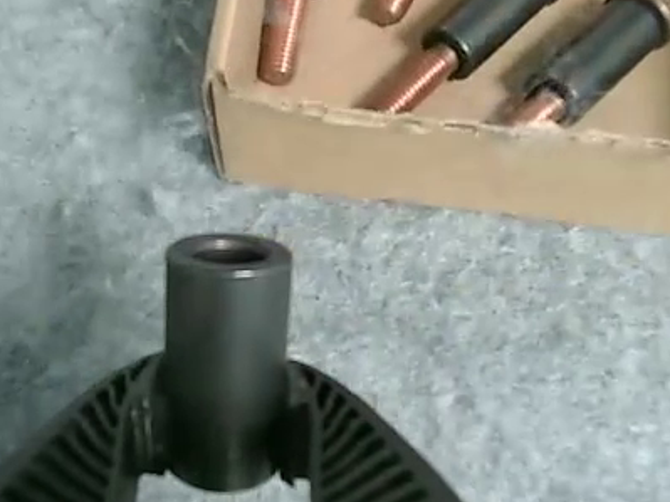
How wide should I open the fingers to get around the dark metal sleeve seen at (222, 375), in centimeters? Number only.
1.8
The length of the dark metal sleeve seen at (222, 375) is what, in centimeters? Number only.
3.8
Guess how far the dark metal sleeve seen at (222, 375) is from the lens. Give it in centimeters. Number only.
10.8
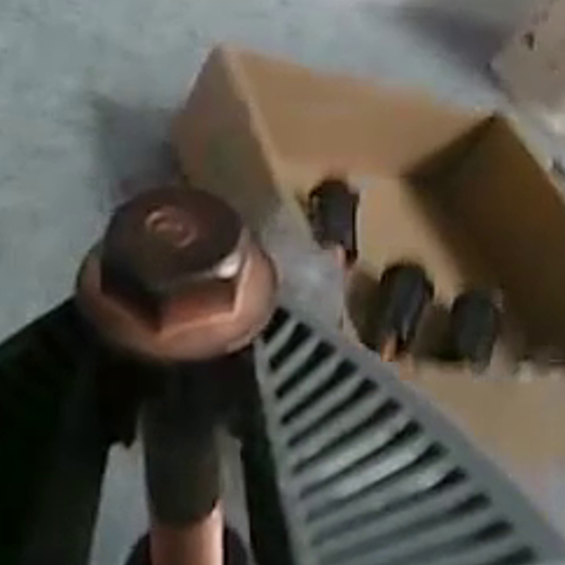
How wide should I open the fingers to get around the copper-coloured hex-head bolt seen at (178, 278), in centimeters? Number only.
2.0
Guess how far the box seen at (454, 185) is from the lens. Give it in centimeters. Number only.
46.8
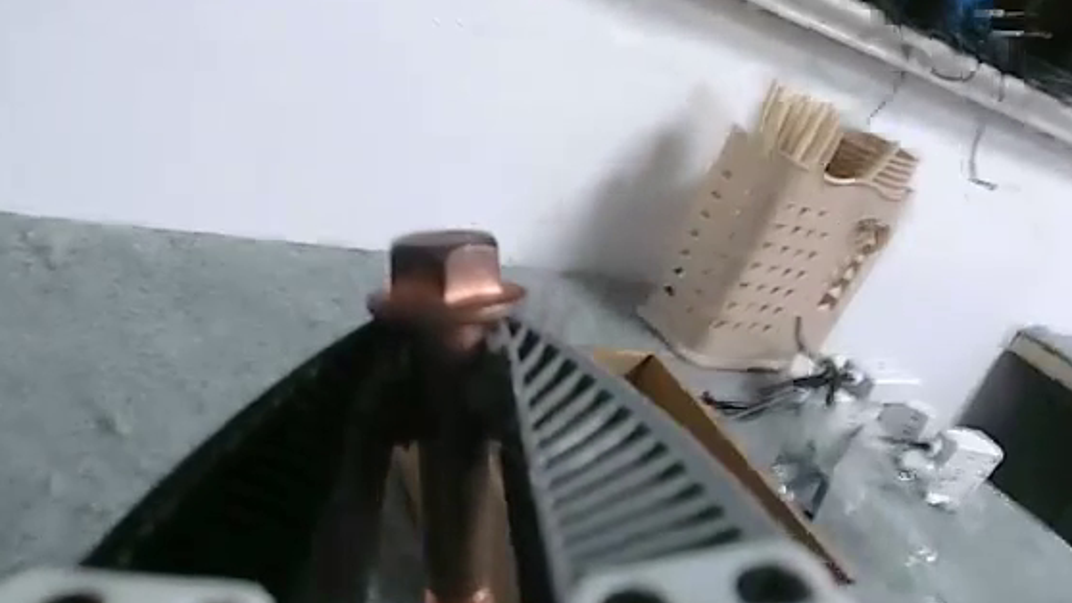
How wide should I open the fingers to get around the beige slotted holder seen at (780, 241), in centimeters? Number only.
12.7
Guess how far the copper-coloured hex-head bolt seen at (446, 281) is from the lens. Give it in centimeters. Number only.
12.0
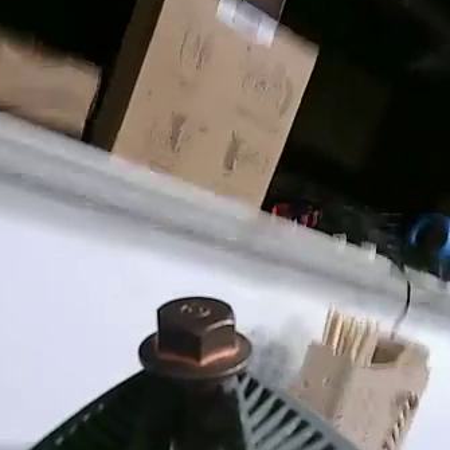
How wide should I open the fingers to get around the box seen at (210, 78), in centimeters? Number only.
18.1
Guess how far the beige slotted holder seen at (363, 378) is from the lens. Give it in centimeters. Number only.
57.8
